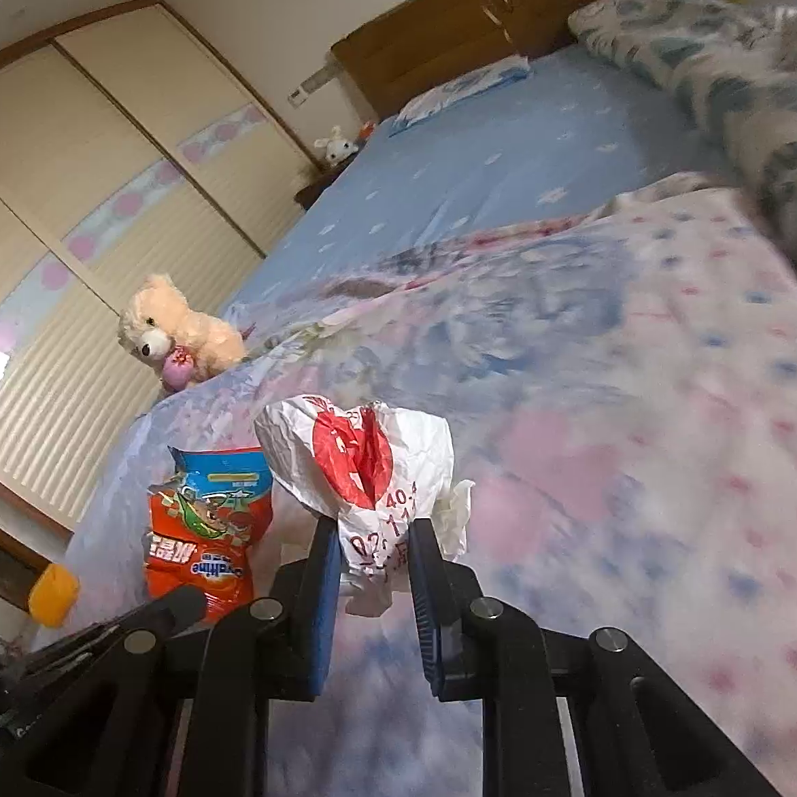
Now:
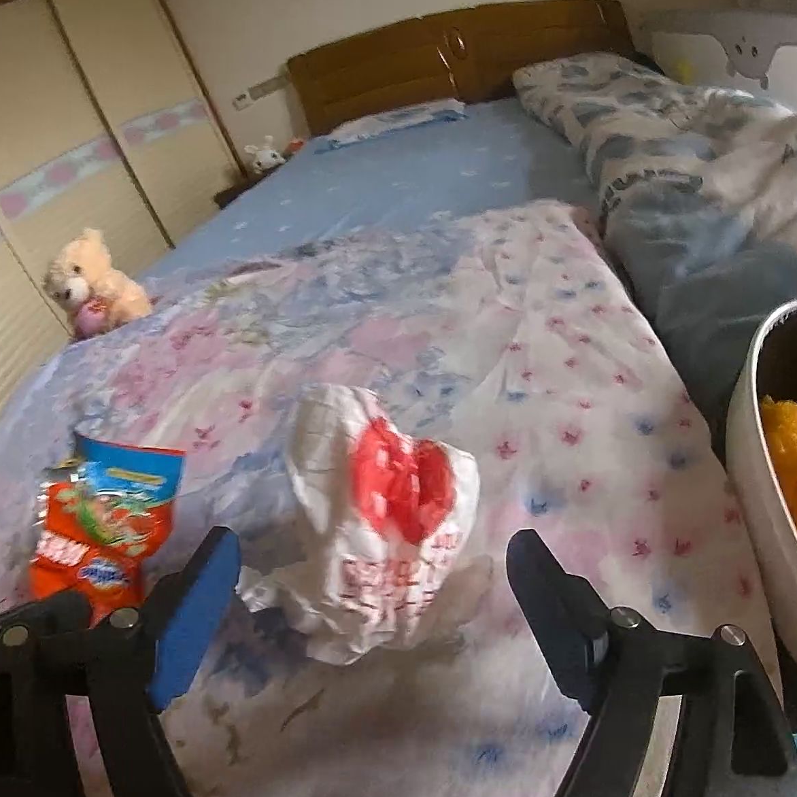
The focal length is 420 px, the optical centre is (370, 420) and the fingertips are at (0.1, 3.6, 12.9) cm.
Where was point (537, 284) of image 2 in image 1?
[746, 349]
